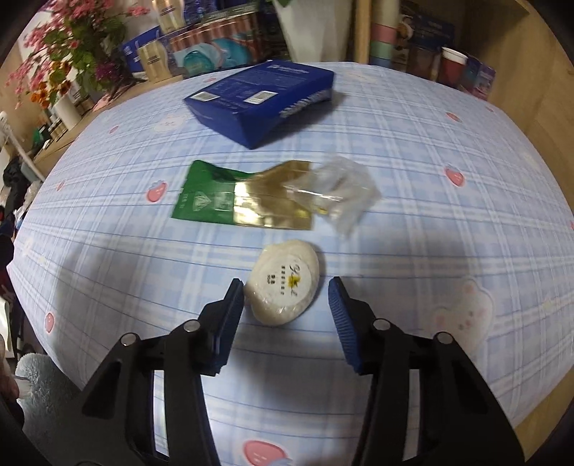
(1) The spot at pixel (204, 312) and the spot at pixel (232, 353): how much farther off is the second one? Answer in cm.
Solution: 2.6cm
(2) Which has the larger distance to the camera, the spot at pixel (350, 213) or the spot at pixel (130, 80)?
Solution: The spot at pixel (130, 80)
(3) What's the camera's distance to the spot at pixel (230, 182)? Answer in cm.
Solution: 15.3cm
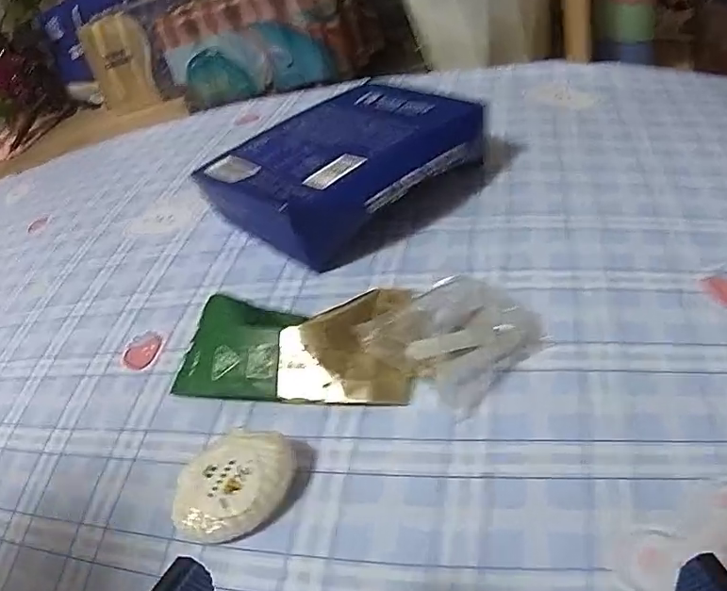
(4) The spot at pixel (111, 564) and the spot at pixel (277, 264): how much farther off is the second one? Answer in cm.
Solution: 12.7cm
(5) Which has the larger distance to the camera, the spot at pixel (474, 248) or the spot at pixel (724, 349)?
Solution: The spot at pixel (474, 248)
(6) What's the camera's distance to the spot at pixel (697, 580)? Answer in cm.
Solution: 8.6cm
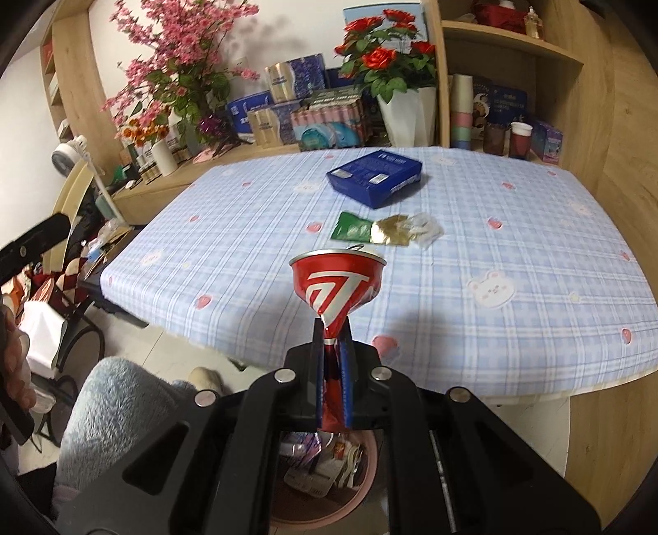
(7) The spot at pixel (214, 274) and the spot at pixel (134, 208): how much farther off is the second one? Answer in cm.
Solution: 84.4cm
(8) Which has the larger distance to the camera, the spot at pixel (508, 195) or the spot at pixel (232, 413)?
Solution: The spot at pixel (508, 195)
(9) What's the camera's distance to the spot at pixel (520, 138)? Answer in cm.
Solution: 48.9cm
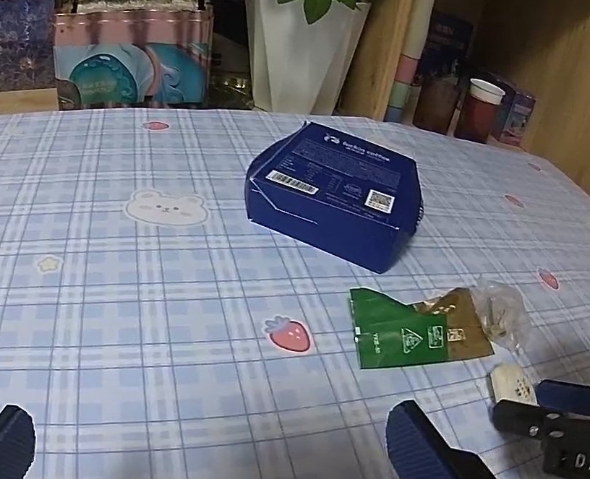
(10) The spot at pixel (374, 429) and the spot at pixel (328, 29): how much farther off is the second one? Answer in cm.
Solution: 31.8cm
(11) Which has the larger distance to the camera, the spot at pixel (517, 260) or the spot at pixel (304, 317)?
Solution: The spot at pixel (517, 260)
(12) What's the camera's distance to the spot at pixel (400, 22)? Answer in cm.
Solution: 54.2cm
